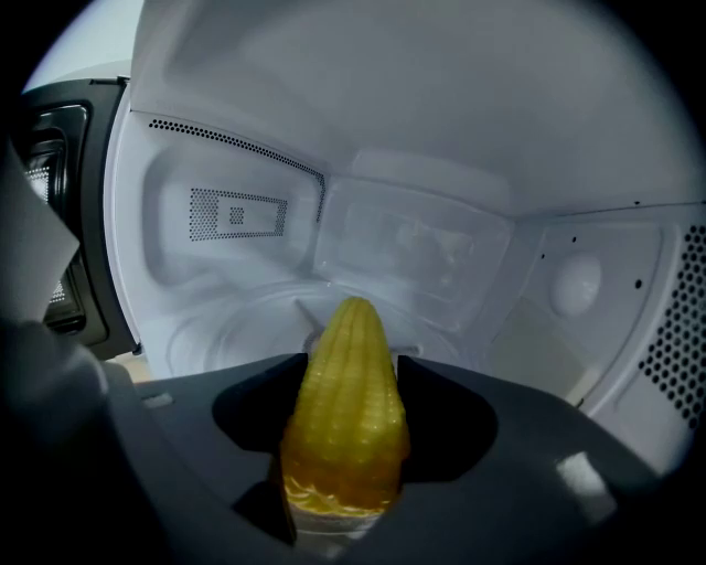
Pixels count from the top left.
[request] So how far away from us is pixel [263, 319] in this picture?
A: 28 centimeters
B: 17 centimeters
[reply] B
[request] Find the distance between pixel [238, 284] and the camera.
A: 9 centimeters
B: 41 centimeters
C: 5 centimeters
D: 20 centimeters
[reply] D
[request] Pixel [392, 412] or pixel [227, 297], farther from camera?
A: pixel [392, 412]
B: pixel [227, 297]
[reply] B
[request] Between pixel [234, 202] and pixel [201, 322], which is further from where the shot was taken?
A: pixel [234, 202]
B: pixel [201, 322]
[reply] A
